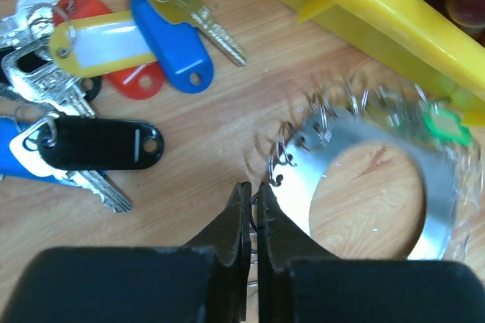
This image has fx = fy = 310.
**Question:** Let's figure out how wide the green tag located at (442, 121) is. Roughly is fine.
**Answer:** 2 cm

